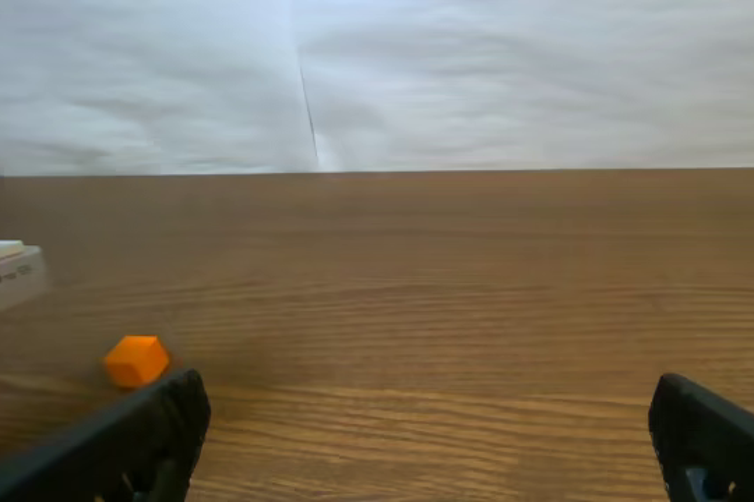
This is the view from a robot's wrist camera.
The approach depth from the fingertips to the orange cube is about 17 centimetres.
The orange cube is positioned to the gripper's left.
